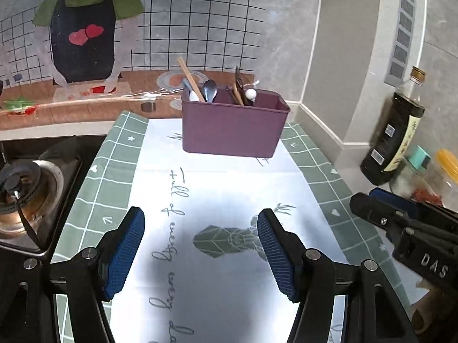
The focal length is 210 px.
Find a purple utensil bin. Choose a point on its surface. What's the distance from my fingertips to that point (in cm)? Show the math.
Where the fingertips would meet: pixel (199, 209), depth: about 13.1 cm
Purple utensil bin: pixel (231, 128), depth: about 36.5 cm
Forward = object depth - fingertip depth = 36.5 - 13.1 = 23.4 cm
Right of the fingertips: about 5.4 cm
Down from the fingertips: about -8.0 cm
Straight-line distance = sqrt(forward^2 + right^2 + down^2) = sqrt(23.4^2 + 5.4^2 + (-8.0)^2) = 25.3 cm
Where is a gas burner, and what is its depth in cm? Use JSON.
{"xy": [21, 194], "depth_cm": 23.5}
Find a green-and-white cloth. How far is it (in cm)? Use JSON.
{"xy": [109, 169], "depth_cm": 32.8}
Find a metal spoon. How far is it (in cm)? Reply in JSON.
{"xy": [210, 90], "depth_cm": 38.6}
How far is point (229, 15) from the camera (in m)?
0.384
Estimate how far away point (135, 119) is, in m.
0.461
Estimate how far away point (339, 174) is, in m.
0.375
